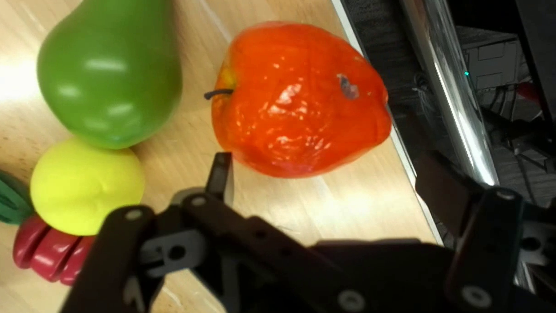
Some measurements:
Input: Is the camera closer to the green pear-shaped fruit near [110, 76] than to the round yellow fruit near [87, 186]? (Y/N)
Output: Y
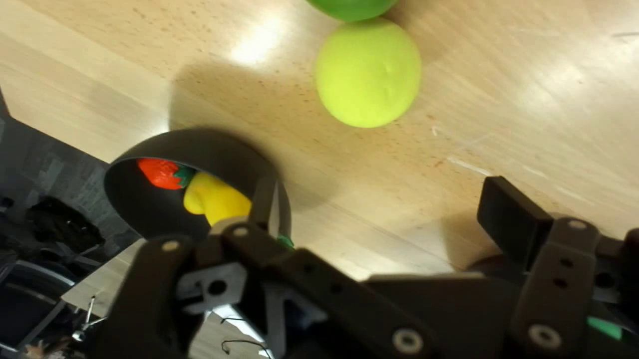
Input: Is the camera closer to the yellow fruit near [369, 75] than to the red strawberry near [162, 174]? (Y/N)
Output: Y
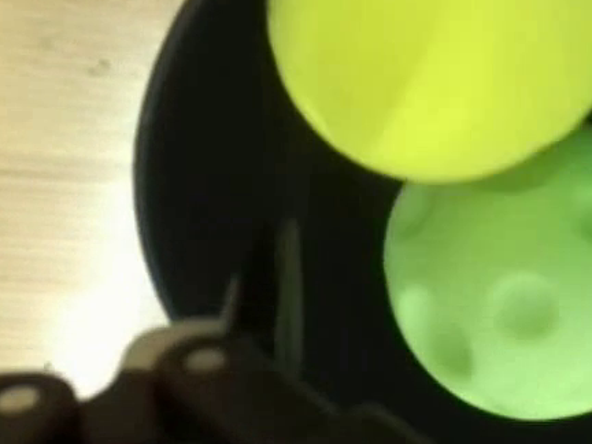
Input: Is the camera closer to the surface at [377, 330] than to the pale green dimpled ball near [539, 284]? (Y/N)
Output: N
